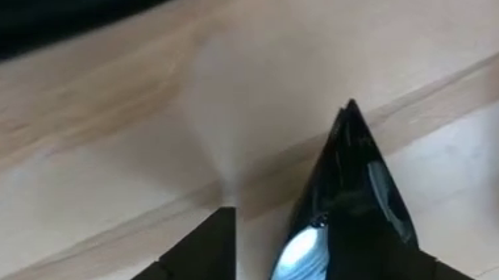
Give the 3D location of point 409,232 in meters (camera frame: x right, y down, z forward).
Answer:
(0.040, 0.023, 0.104)

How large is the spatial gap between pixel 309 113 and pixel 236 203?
31 millimetres

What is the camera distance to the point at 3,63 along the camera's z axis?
84mm

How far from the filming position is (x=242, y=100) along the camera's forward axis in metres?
0.100

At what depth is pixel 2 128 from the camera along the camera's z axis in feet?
0.295

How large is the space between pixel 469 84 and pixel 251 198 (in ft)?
0.216

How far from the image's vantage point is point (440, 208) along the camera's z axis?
5.30 inches

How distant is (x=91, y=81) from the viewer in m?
0.090

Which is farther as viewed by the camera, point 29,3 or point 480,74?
point 480,74

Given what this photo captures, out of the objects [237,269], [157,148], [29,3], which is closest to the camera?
[29,3]

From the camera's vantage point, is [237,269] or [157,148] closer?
[157,148]

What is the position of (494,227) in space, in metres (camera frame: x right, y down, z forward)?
(0.085, 0.031, 0.146)

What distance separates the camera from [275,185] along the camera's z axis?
11.4cm

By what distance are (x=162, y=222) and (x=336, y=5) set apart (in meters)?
0.068

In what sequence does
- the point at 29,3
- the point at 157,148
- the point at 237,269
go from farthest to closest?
the point at 237,269
the point at 157,148
the point at 29,3

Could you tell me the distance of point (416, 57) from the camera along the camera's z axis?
0.349 ft

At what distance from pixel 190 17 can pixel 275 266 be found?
6.8cm

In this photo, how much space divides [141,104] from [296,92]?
3.6 cm

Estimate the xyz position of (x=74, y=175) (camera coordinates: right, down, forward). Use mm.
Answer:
(-41, 8, 99)

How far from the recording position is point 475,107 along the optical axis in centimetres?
11.9

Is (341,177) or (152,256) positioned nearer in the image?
(341,177)

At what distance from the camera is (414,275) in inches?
2.70

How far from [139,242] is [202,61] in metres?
0.052
